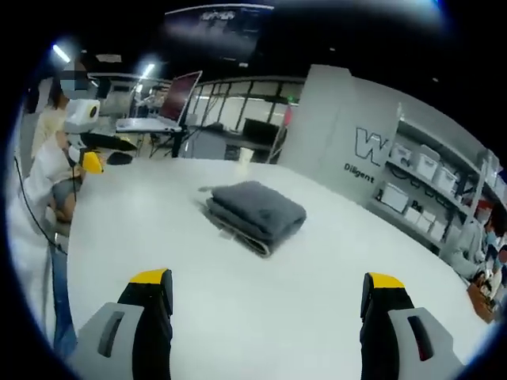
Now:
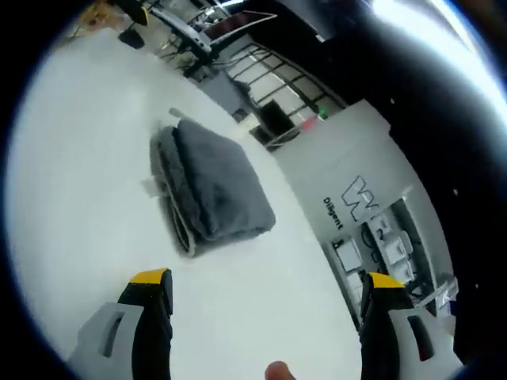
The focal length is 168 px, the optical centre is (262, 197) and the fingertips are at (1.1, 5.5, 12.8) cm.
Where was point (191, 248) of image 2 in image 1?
[266, 250]
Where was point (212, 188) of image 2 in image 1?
[258, 213]
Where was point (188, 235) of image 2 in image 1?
[261, 244]
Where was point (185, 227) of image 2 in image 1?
[257, 241]
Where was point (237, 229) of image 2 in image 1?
[284, 226]
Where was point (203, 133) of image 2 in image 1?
[231, 189]
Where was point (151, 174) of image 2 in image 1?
[219, 229]
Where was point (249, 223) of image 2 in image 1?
[290, 219]
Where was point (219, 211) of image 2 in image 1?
[269, 222]
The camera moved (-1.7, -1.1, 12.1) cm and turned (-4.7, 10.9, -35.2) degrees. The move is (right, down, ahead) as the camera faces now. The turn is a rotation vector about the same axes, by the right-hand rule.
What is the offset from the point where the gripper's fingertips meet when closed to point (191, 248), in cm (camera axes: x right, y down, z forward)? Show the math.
Same point in image 1: (266, 250)
Lens distortion: too large to triangulate
Estimated depth ≈ 15.2 cm
Right of the camera ≈ -7.2 cm
Down from the camera ≈ 5.1 cm
Offset = (right, down, depth) − fingertips = (-7.2, 5.1, 15.2) − (1.1, 5.5, 12.8) = (-8.3, -0.4, 2.4) cm
Is that point where the fingertips would close? no
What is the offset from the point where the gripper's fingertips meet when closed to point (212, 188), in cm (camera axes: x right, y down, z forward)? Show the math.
Same point in image 1: (258, 213)
Lens distortion: small
With the camera's turn undone = (258, 213) rotated by (4.7, -10.9, 35.2) degrees = (223, 185)
Parallax in x = 223 − 212 = 11 px
Pixels from centre = 223 − 262 = -39 px
Depth = (focal length × move right − pixels from centre × move ahead) / parallax = (168 × (-1.7) − (-39) × 12.1) / 11 = (-285.6 − (-471.9)) / 11 = 186.3 / 11 = 16.9 cm
Right of the camera ≈ -5.2 cm
Down from the camera ≈ -1.0 cm
Offset = (right, down, depth) − fingertips = (-5.2, -1.0, 16.9) − (1.1, 5.5, 12.8) = (-6.3, -6.5, 4.1) cm
Is that point where the fingertips would close? no
